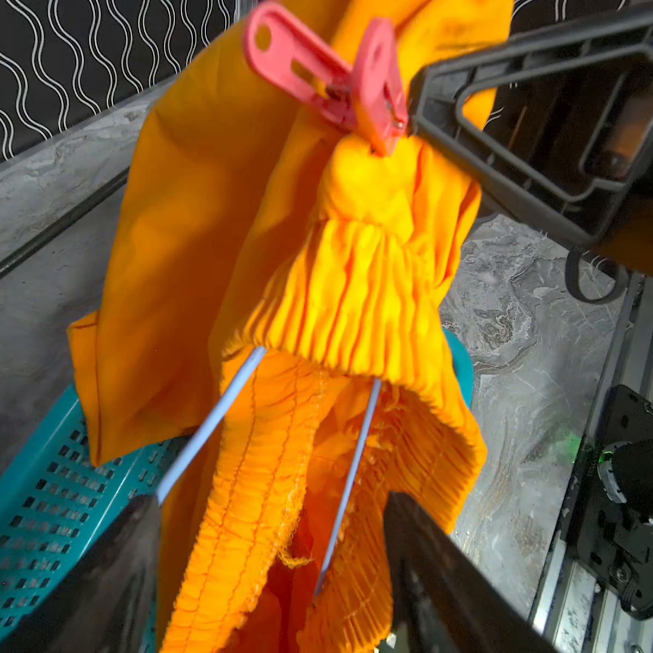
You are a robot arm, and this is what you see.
Would moving the gripper 6.7 centimetres in its pointing direction leave it still before the red clothespin at pixel (x=365, y=103)?
Answer:
No
Please say whether the red clothespin at pixel (x=365, y=103) lies to the right of the robot's hand.
Answer:
Yes
Should the gripper go up or down in the onboard camera view so it's aimed squarely at the red clothespin at pixel (x=365, y=103)?
Answer:
Up, in its own frame.
